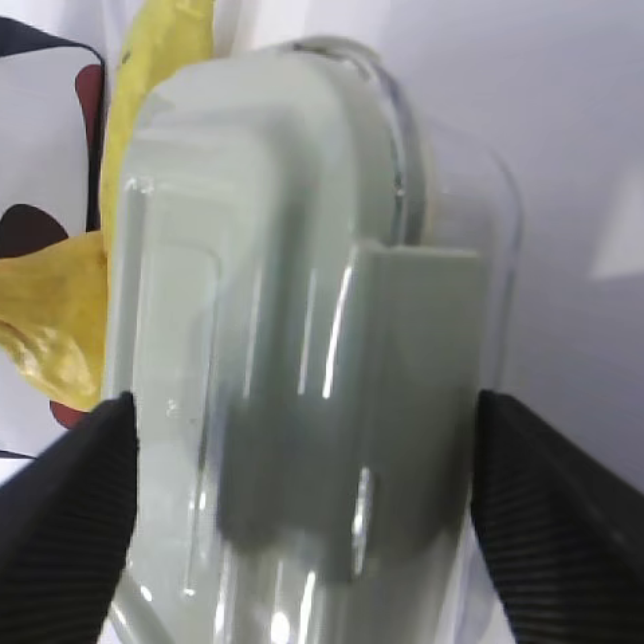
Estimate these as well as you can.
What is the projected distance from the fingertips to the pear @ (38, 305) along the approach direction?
Roughly 5.0 in.
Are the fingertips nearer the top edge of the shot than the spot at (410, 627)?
Yes.
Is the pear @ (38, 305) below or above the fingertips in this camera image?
The pear @ (38, 305) appears above the fingertips in the camera image.
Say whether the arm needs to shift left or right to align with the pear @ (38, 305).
I'm going with left.
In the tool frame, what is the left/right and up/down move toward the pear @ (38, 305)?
The gripper should go 3.8 in to the left and 1.3 in down.
